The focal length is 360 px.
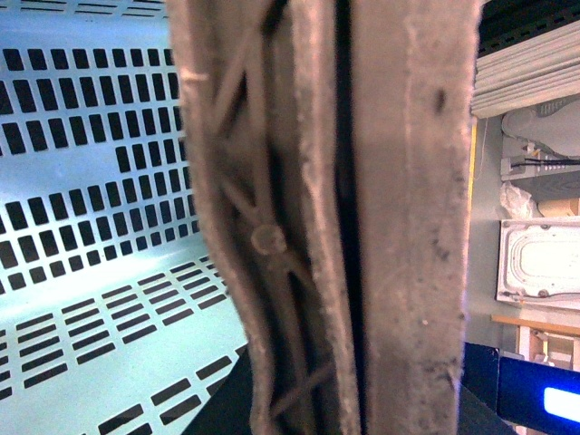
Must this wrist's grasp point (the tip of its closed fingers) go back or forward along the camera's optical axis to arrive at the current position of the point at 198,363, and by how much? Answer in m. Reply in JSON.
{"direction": "forward", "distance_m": 0.127}

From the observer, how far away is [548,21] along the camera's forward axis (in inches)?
23.15

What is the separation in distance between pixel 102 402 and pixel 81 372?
0.030 metres

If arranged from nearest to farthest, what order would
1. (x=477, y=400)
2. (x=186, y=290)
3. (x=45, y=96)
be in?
1. (x=477, y=400)
2. (x=45, y=96)
3. (x=186, y=290)

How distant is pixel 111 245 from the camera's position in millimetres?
295

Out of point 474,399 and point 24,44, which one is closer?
point 474,399

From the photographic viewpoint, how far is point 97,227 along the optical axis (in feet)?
0.932

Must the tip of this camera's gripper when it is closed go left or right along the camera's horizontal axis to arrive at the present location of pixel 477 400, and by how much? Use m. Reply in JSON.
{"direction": "right", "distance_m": 0.023}

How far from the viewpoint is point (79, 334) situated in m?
0.250

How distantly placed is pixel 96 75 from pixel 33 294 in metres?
0.169

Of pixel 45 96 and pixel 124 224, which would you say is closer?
pixel 45 96

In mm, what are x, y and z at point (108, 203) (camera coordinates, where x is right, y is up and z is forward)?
(-143, 15, 284)

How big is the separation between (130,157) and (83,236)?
7.2 centimetres

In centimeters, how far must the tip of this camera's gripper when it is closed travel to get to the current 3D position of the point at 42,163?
23.7

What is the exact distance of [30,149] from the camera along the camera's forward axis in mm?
240

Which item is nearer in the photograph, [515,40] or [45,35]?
[45,35]

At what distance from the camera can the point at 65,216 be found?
267mm

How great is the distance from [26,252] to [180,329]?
0.414 feet

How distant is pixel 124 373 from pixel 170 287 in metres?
0.085

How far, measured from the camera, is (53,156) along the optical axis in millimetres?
248

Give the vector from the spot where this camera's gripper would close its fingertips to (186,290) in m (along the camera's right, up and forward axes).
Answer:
(-0.093, -0.034, 0.192)

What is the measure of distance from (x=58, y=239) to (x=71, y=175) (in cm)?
5.0

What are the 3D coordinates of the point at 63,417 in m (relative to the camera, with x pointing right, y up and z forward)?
(-0.122, -0.106, 0.194)

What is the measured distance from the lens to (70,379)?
21.6 centimetres

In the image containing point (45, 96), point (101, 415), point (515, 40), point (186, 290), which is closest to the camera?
point (101, 415)

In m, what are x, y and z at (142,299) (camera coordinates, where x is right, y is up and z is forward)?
(-0.116, -0.061, 0.285)

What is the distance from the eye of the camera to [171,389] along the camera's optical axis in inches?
8.28
